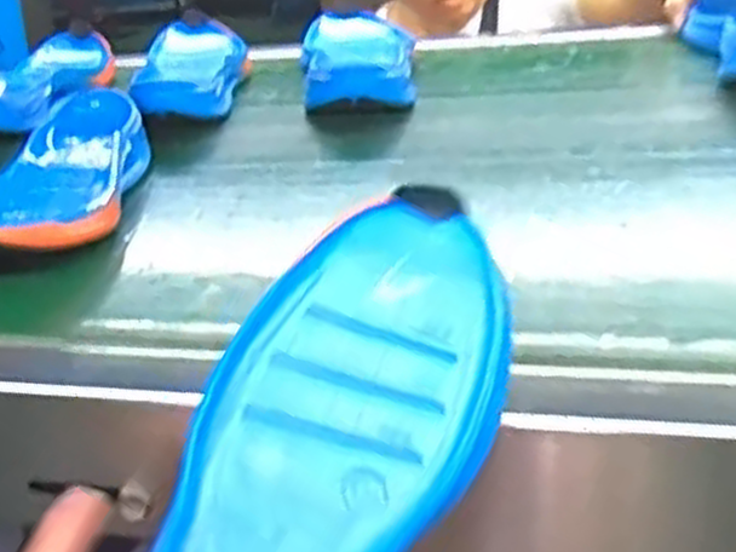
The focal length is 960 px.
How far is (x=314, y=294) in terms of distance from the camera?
39.9 centimetres

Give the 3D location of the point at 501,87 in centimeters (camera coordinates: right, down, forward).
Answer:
(10.3, -15.7, 85.5)

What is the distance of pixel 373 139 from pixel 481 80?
0.144m

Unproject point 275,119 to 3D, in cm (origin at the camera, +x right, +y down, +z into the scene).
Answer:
(-7.8, -13.0, 80.1)

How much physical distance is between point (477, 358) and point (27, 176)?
0.359m

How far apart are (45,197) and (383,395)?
1.031 ft

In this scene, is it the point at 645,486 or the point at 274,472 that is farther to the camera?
the point at 645,486

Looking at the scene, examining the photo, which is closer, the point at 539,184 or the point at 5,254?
the point at 5,254

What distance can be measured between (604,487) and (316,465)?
51.7 centimetres

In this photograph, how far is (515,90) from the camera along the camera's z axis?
83.9 centimetres

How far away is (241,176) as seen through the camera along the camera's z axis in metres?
0.672

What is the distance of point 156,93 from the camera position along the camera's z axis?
2.475 ft

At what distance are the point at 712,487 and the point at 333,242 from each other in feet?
1.746

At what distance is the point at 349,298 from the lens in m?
0.397

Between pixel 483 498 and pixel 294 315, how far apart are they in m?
0.492

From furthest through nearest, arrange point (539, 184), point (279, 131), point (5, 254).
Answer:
1. point (279, 131)
2. point (539, 184)
3. point (5, 254)

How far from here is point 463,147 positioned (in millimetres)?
715

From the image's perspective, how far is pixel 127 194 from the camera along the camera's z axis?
0.654 meters

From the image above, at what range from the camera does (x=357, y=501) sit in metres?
0.365

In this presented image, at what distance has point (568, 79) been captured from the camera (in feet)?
2.805

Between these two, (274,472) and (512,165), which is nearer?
(274,472)

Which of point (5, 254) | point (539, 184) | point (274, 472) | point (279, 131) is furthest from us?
point (279, 131)

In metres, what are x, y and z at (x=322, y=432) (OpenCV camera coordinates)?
(-0.019, 0.060, 0.380)
